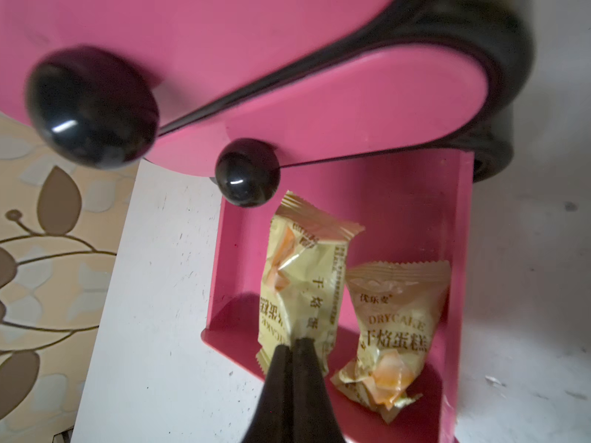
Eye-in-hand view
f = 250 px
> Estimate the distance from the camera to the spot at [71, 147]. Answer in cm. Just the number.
6.1
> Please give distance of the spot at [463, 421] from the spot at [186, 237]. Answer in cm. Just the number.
29.7
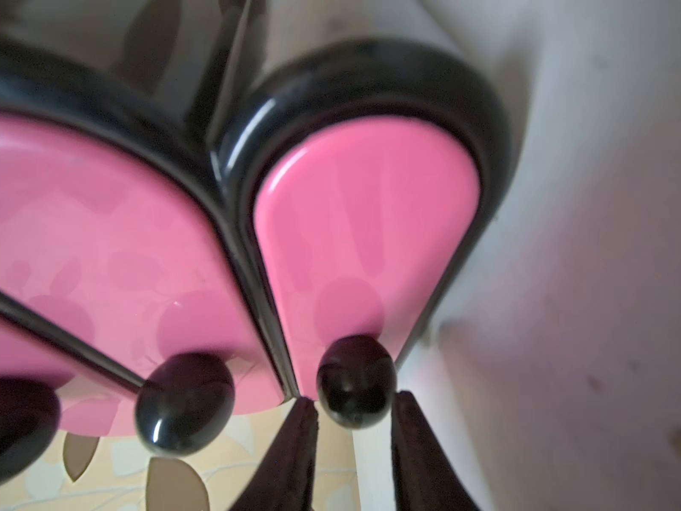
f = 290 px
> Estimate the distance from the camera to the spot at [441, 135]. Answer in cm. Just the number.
4.9
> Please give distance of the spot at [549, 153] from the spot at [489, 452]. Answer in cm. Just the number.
8.4
